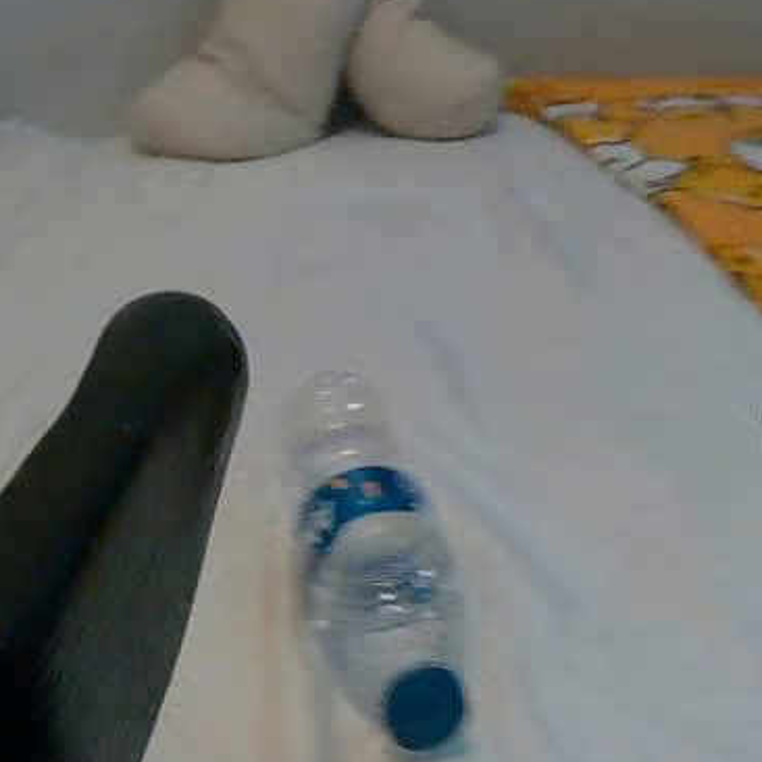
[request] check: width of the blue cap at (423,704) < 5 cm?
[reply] yep
